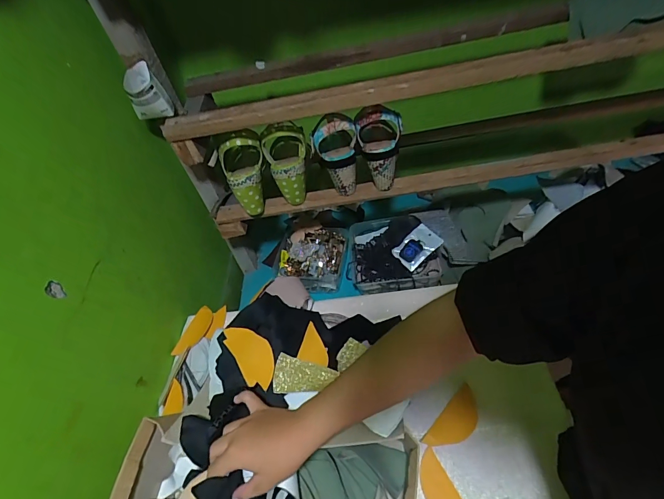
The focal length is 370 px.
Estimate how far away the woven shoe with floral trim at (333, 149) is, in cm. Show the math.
Edge pixels: (341, 113), (340, 195)
True span ≈ 14.8 cm
Apparent span = √((341 - 340)² + (195 - 113)²) = 82 px
Distance from the camera = focal length · true span / apparent span = 370 · 14.8 / 82 = 66.8 cm
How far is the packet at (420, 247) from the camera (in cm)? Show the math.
Edge pixels: (401, 262), (433, 232)
True span ≈ 9.9 cm
Apparent span = √((433 - 401)² + (262 - 232)²) = 44 px
Distance from the camera = focal length · true span / apparent span = 370 · 9.9 / 44 = 83.2 cm
